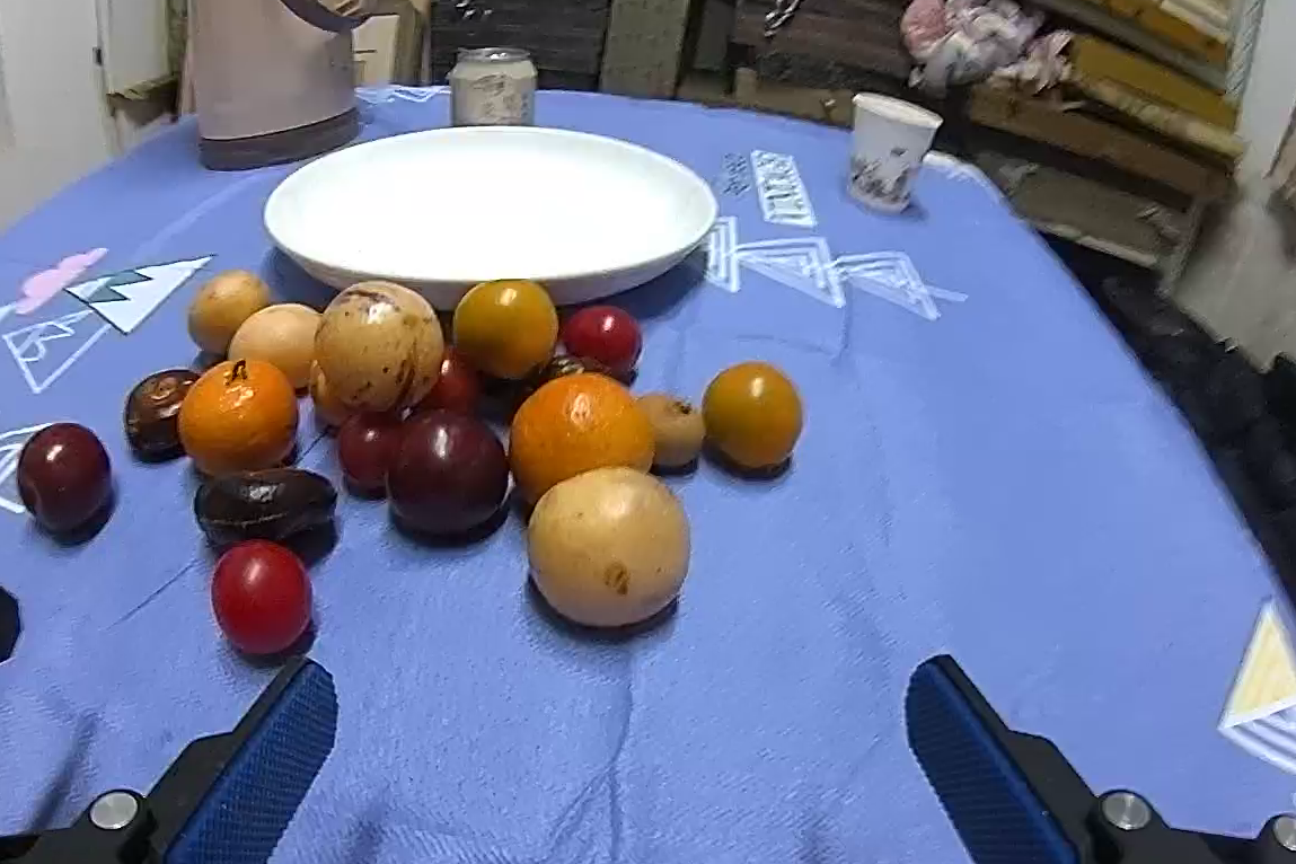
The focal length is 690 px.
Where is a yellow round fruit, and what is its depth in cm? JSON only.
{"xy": [507, 326], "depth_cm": 23.8}
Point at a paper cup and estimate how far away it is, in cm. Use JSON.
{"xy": [896, 132], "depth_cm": 45.5}
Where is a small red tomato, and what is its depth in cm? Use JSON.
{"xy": [263, 585], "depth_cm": 16.9}
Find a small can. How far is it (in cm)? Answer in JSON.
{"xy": [494, 81], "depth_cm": 43.9}
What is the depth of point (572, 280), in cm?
28.6
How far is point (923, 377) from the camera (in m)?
0.317
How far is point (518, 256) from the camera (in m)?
0.359
